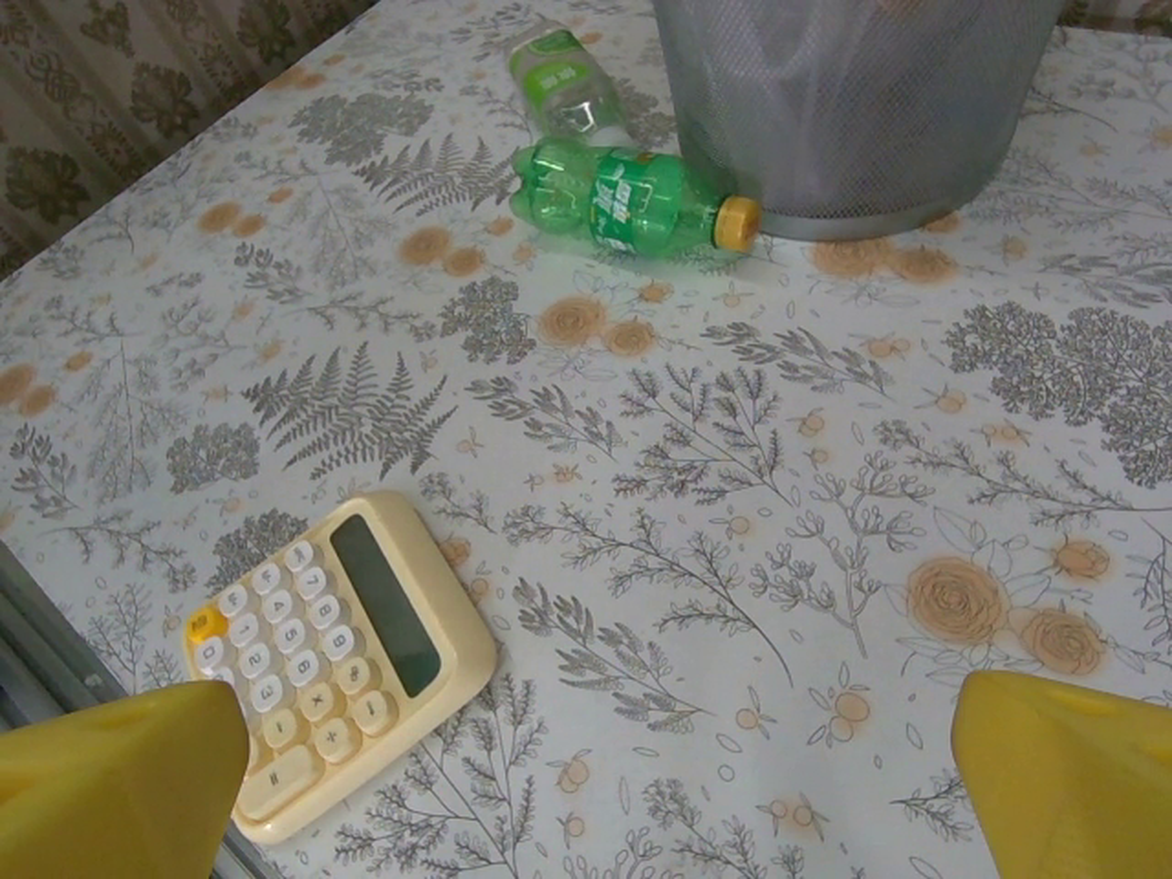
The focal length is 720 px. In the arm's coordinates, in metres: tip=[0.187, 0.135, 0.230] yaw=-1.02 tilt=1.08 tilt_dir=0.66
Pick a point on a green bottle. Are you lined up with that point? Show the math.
Green bottle: at (629, 200)
Spot straight below the gripper: (717, 869)
Offset right in the image ≈ -0.009 m
Offset up in the image ≈ 0.333 m
Image right, in the arm's axes = (cos(yaw), sin(yaw)) = (cos(-1.02), sin(-1.02)) = (0.523, -0.852)
Image up, in the arm's axes = (-sin(yaw), cos(yaw)) = (0.852, 0.523)
Move = offset right × image right + offset up × image up = -0.009 × (0.523, -0.852) + 0.333 × (0.852, 0.523) = (0.279, 0.182) m
Target = tip + move = (0.187, 0.135) + (0.279, 0.182) = (0.466, 0.317) m
Distance to move = √(0.279² + 0.182²) = 0.333 m
Lined up (within 0.02 m)? 0.333 ≥ 0.02, so no
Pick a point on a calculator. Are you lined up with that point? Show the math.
Calculator: at (352, 641)
Spot straight below the gripper: (717, 869)
Offset right in the image ≈ -0.150 m
Offset up in the image ≈ 0.091 m
Image right, in the arm's axes = (cos(yaw), sin(yaw)) = (cos(-1.02), sin(-1.02)) = (0.523, -0.852)
Image up, in the arm's axes = (-sin(yaw), cos(yaw)) = (0.852, 0.523)
Move = offset right × image right + offset up × image up = -0.150 × (0.523, -0.852) + 0.091 × (0.852, 0.523) = (-0.001, 0.175) m
Target = tip + move = (0.187, 0.135) + (-0.001, 0.175) = (0.186, 0.310) m
Distance to move = √((-0.001)² + 0.175²) = 0.175 m
Lined up (within 0.02 m)? 0.175 ≥ 0.02, so no
